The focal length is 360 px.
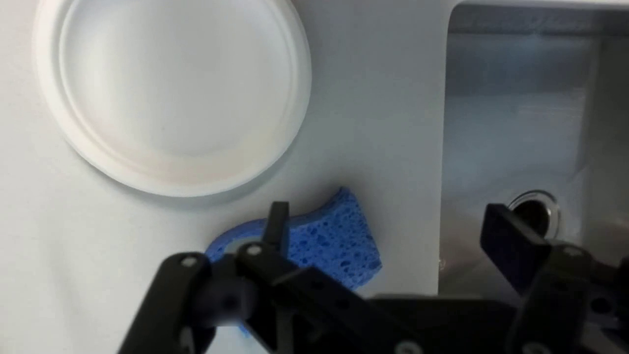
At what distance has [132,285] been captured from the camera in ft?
0.80

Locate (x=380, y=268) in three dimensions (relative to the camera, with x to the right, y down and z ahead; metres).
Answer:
(0.048, 0.067, 0.269)

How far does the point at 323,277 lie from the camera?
0.311ft

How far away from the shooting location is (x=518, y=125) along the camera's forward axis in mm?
516

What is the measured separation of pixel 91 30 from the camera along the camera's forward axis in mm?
205

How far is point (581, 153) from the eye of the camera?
1.842 feet

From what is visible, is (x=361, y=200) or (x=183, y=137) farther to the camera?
(x=361, y=200)

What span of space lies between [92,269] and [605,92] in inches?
27.14

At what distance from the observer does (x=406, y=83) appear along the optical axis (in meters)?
0.26

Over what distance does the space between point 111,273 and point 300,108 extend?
0.544 ft

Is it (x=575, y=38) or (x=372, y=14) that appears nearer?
(x=372, y=14)

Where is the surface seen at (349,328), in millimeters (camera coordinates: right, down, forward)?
(7, 31, 74)

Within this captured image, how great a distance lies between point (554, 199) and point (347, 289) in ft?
1.97

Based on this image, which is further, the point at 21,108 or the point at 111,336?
the point at 111,336

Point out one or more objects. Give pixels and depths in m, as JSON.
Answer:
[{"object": "sink", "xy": [511, 128], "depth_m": 0.514}, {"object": "sponge", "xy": [334, 241], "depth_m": 0.252}, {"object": "white counter", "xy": [378, 147], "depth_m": 0.269}]

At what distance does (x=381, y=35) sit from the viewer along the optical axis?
25.1 cm

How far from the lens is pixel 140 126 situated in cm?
22.2

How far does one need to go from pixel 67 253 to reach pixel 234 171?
0.381 feet
